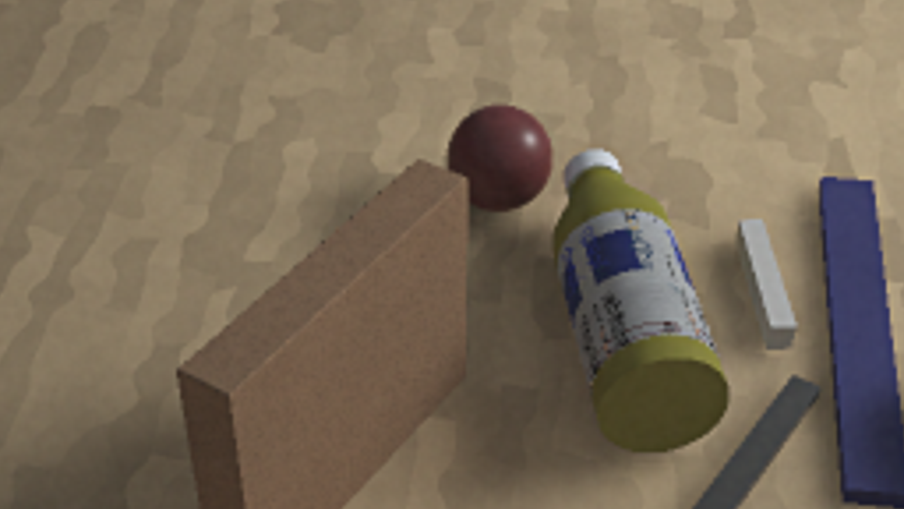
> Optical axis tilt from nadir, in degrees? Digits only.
50
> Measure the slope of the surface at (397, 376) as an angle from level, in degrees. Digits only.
90
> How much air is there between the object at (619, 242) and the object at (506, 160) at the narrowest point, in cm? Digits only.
0.8
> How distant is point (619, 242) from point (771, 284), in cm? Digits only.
9.4
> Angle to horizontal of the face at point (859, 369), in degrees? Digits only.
0
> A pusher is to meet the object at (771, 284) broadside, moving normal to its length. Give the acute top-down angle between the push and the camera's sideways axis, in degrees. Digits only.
3
